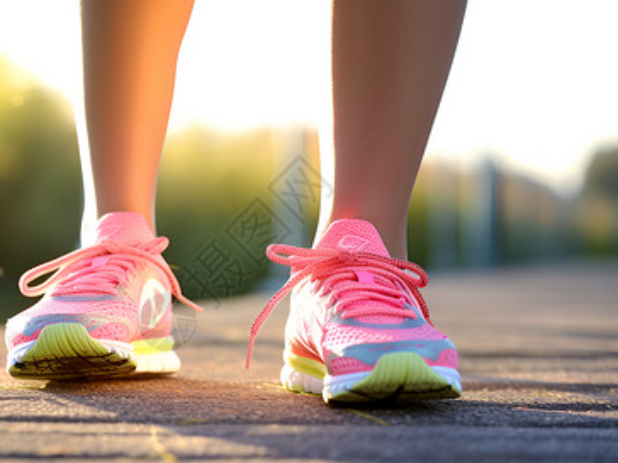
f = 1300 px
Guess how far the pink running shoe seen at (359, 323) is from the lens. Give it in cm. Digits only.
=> 96.6
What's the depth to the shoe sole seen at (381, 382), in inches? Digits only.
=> 35.5
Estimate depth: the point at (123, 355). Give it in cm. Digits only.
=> 101.3
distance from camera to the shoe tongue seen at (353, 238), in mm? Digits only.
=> 1020
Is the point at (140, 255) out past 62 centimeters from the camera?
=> Yes
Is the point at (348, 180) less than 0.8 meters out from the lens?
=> No
